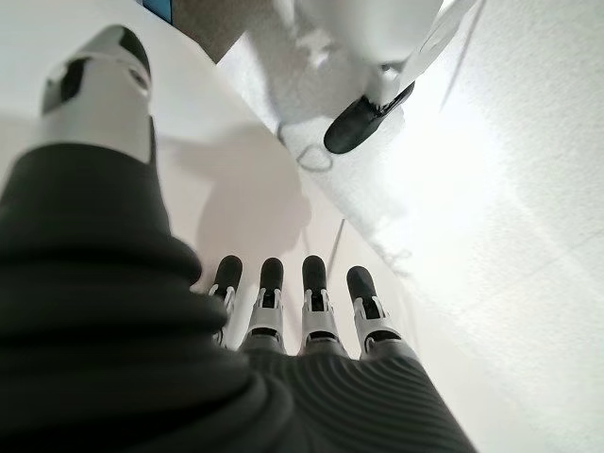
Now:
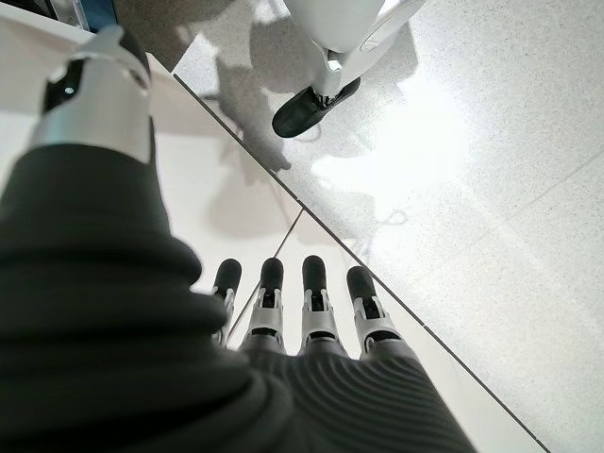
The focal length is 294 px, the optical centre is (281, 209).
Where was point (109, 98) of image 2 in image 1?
on the gripper
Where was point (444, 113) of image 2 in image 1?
[505, 127]
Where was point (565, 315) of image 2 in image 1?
out of view
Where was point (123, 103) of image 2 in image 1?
on the gripper
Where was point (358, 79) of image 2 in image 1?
[413, 85]
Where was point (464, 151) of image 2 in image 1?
[526, 169]
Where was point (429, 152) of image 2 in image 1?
[487, 168]
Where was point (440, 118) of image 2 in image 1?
[500, 132]
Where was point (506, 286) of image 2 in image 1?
[566, 325]
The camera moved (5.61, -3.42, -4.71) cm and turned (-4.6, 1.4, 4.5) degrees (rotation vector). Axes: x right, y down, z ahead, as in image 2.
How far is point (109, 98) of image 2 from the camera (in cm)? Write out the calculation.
In image 1: it moves with the camera, so can't triangulate
Depth ≈ 6.8 cm
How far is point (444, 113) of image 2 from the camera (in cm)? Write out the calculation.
In image 1: (505, 127)
Lens distortion: too large to triangulate
Depth ≈ 57.1 cm
